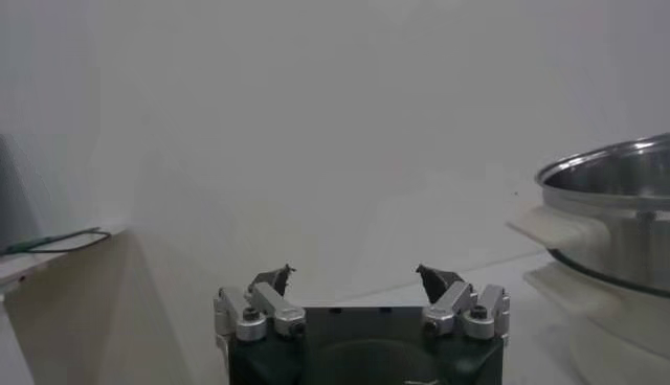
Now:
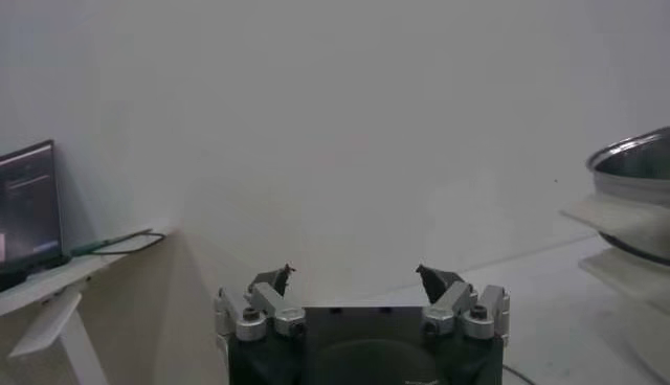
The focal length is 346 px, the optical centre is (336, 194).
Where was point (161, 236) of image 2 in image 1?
[107, 235]
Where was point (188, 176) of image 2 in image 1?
[144, 173]
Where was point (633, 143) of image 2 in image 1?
[581, 159]
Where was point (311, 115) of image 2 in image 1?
[275, 117]
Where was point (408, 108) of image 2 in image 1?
[374, 115]
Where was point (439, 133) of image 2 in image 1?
[403, 141]
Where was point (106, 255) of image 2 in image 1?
[40, 254]
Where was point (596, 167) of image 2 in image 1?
[545, 181]
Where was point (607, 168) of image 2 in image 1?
[556, 183]
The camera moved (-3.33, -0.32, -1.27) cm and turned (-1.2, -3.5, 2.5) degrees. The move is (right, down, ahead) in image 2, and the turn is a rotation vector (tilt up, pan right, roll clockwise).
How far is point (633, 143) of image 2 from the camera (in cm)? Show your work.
Match in image 1: (581, 159)
Lens distortion: small
Without the rotation = (581, 159) rotated by (1.2, 3.5, -2.5) degrees = (613, 138)
Parallax in x = 613 - 633 = -20 px
Pixels from centre = 613 - 336 = 277 px
Depth = (focal length · move right - pixels from centre · move ahead) / parallax = (346 · (-3.33) - 277 · (-1.27)) / (-20) = (-1152.18 - (-351.79)) / (-20) = -800.39 / (-20) = 40.0 cm
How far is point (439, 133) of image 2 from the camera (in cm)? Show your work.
Match in image 1: (403, 141)
Lens distortion: small
Without the rotation = (403, 141) rotated by (1.2, 3.5, -2.5) degrees = (423, 129)
Parallax in x = 423 - 439 = -16 px
Pixels from centre = 423 - 336 = 87 px
Depth = (focal length · move right - pixels from centre · move ahead) / parallax = (346 · (-3.33) - 87 · (-1.27)) / (-16) = (-1152.18 - (-110.49)) / (-16) = -1041.69 / (-16) = 65.1 cm
